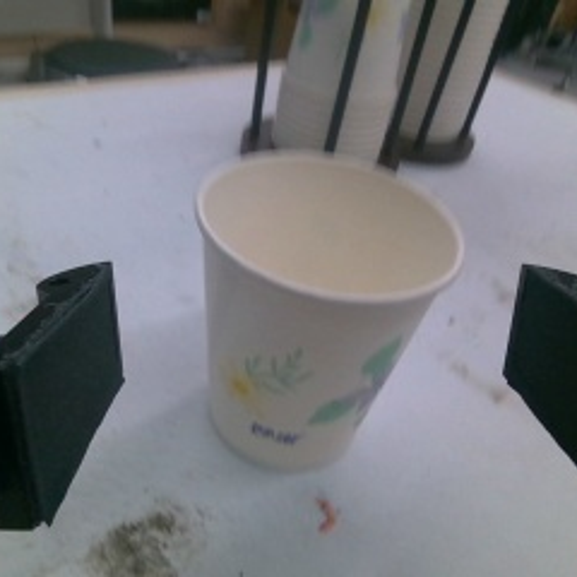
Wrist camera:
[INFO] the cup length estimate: 9 centimeters
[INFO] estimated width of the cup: 6 centimeters
